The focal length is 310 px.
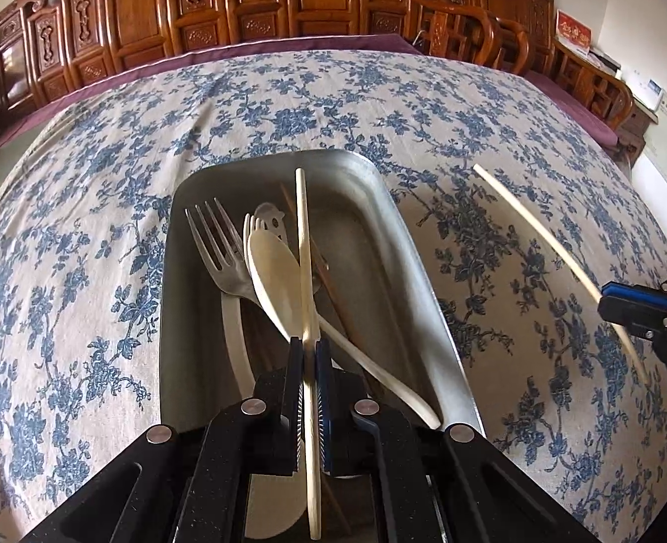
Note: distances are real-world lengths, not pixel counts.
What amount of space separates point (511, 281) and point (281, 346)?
6.76 inches

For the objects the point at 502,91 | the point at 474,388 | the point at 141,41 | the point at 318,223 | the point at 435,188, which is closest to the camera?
the point at 474,388

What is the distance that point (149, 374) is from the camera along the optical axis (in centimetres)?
15.2

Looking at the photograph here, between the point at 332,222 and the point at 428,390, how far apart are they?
0.130 meters

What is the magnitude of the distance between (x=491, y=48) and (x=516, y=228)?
24.79 inches

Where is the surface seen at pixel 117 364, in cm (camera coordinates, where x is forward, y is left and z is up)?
(15.2, 13.6, -5.9)

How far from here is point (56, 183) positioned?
0.807 feet

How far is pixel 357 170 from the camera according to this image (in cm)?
18.7

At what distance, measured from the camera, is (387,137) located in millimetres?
290

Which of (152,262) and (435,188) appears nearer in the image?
(152,262)

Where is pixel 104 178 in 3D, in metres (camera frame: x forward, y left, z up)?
(0.246, 0.241, 0.100)

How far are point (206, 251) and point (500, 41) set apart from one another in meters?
0.815

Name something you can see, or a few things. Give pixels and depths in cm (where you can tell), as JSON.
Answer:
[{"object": "cream spoon", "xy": [273, 271], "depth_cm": 13.4}, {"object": "pale chopstick", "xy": [303, 231]}, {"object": "steel fork", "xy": [211, 241], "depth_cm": 15.7}, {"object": "metal tray", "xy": [409, 241], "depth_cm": 14.5}]

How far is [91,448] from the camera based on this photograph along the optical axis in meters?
0.118

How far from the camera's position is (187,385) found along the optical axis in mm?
123

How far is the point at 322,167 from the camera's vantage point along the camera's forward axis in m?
0.189

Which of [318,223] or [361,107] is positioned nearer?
[318,223]

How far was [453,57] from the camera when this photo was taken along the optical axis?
0.699 metres
